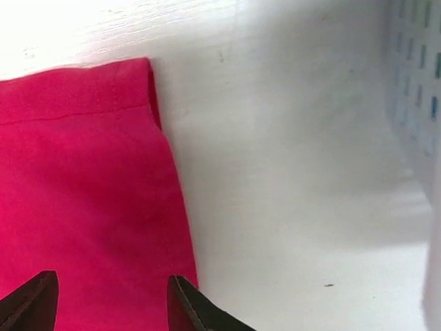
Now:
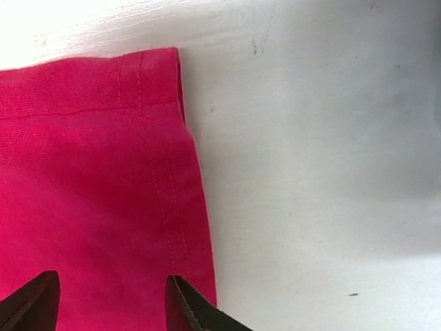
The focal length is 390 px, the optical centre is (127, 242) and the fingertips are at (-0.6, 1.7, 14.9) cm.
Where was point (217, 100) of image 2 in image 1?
[188, 105]
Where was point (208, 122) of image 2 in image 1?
[180, 125]
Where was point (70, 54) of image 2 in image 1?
[55, 65]
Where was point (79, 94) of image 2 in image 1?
[63, 101]
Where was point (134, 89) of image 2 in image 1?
[110, 95]
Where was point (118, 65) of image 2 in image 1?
[97, 74]
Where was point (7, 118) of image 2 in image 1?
[0, 124]
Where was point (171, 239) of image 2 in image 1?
[153, 233]
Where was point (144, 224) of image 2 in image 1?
[127, 220]
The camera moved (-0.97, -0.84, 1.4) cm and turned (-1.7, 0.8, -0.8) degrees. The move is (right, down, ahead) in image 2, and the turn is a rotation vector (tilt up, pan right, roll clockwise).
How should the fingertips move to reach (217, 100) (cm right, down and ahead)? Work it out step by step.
Same point in image 1: (188, 105)
Lens distortion: small
Corrected for the turn = (188, 105) rotated by (1.7, -0.8, 0.8) degrees = (185, 93)
Parallax in x = 185 − 217 = -32 px
Pixels from centre = 185 − 127 = 58 px
Depth = (focal length × move right − pixels from centre × move ahead) ÷ parallax = (390 × (-0.97) − 58 × 1.4) ÷ (-32) = (-378.3 − 81.2) ÷ (-32) = -459.5 ÷ (-32) = 14.4 cm
Right of the camera = (x − centre x) × depth ÷ focal length = (217 − 127) × 14.4 ÷ 390 = 3.3 cm
Down from the camera = (y − centre y) × depth ÷ focal length = (100 − 242) × 14.4 ÷ 390 = -5.2 cm
From the fingertips = (right, down, depth) − fingertips = (3.3, -5.2, 14.4) − (-0.6, 1.7, 14.9) = (3.9, -6.9, -0.5) cm
If I closed now, would that point be between the fingertips? no
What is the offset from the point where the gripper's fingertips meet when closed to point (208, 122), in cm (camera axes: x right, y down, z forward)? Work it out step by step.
Same point in image 1: (180, 125)
Lens distortion: small
Corrected for the turn = (180, 125) rotated by (1.7, -0.8, 0.8) degrees = (177, 113)
Parallax in x = 177 − 208 = -31 px
Pixels from centre = 177 − 127 = 50 px
Depth = (focal length × move right − pixels from centre × move ahead) ÷ parallax = (390 × (-0.97) − 50 × 1.4) ÷ (-31) = (-378.3 − 70) ÷ (-31) = -448.3 ÷ (-31) = 14.5 cm
Right of the camera = (x − centre x) × depth ÷ focal length = (208 − 127) × 14.5 ÷ 390 = 3.0 cm
Down from the camera = (y − centre y) × depth ÷ focal length = (122 − 242) × 14.5 ÷ 390 = -4.5 cm
From the fingertips = (right, down, depth) − fingertips = (3.0, -4.5, 14.5) − (-0.6, 1.7, 14.9) = (3.6, -6.2, -0.4) cm
If I closed now, would that point be between the fingertips? no
